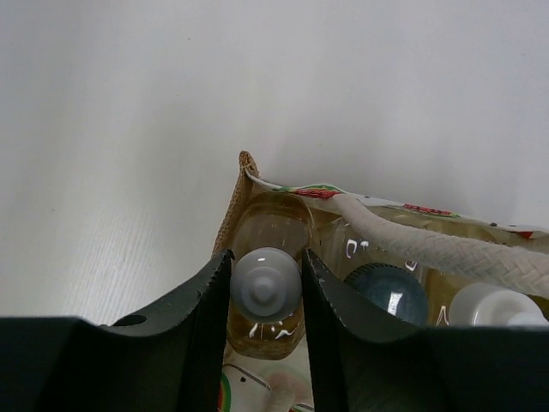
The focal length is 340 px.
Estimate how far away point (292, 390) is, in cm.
19.8
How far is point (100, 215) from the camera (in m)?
0.324
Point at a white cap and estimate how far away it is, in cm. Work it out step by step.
Position in the image: (266, 278)
Opposite edges: (265, 247), (265, 322)
Size in pixels = 322 − 247 = 75 px
Physical size ≈ 2.9 cm
Distance from the camera = focal length × physical size ÷ size in pixels = 340 × 2.9 ÷ 75 = 13.1 cm
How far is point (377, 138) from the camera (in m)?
0.328
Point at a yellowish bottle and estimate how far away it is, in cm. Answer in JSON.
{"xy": [277, 219], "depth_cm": 17.2}
